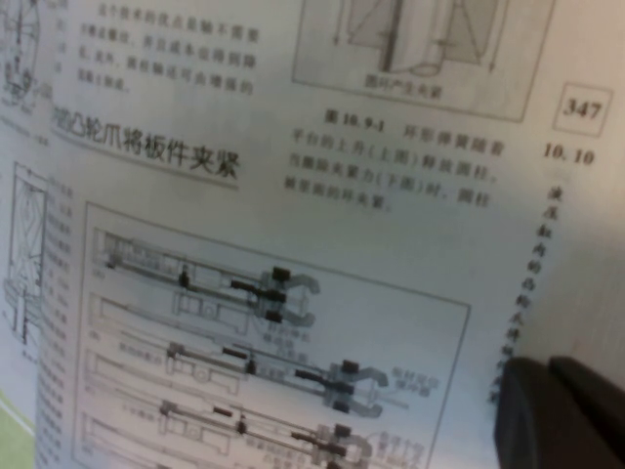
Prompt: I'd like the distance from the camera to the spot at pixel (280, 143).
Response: About 0.123 metres

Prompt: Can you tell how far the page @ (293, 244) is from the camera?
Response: About 0.126 metres

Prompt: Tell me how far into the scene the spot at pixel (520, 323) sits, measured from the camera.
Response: About 0.119 metres

